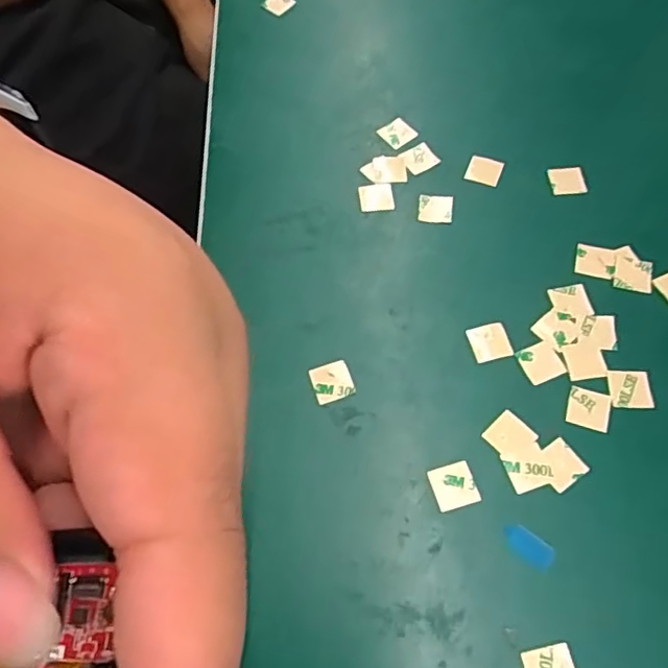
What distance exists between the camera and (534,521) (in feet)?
0.696

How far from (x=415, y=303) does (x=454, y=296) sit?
16 millimetres

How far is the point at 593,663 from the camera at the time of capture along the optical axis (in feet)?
0.628

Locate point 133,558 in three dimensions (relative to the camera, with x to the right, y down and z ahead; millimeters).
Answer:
(-28, 31, 84)

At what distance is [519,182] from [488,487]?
0.146 m

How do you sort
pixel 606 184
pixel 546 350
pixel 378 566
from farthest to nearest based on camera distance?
1. pixel 606 184
2. pixel 546 350
3. pixel 378 566

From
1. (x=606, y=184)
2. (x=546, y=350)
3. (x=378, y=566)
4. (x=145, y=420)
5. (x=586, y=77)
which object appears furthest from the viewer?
(x=586, y=77)

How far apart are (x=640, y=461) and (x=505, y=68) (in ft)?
0.695

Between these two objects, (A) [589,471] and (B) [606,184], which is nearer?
(A) [589,471]

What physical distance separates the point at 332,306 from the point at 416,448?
0.069m

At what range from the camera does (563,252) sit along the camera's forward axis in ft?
0.863

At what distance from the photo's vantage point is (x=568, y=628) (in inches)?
7.72

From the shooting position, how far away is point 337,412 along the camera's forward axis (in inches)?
9.22

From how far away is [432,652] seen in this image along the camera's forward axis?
0.195 metres

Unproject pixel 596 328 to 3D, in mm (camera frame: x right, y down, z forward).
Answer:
(106, -2, 246)

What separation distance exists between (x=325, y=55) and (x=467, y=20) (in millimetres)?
84

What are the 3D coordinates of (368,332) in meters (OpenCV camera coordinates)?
(0.014, -0.001, 0.249)

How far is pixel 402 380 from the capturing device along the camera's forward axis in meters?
0.239

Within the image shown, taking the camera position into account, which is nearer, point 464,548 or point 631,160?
point 464,548

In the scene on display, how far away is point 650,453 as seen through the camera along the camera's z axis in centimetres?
22.2

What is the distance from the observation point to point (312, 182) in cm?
28.6

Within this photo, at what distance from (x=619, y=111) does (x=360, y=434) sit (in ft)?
0.691

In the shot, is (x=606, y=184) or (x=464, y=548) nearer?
(x=464, y=548)
